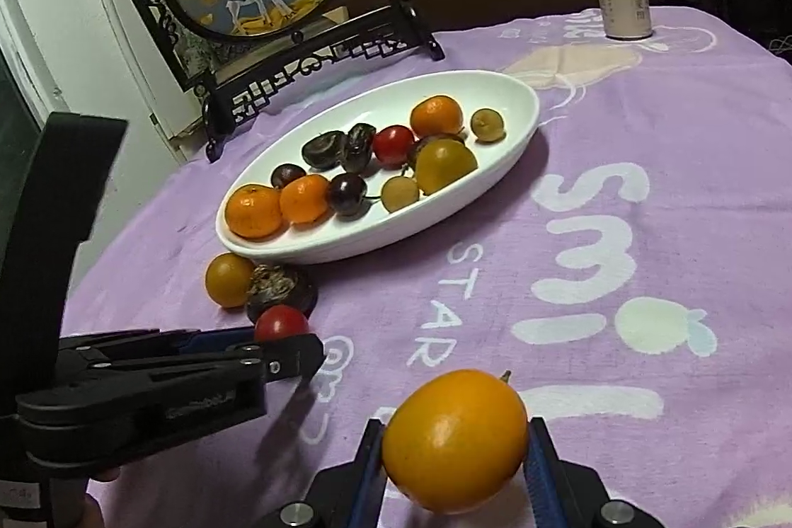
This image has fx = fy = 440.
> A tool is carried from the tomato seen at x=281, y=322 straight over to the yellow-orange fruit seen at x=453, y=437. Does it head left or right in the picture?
Right.
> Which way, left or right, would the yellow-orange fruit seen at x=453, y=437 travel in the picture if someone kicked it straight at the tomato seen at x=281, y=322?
Left.
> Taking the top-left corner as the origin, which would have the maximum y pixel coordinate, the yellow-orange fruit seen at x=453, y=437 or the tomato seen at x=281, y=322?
The yellow-orange fruit.
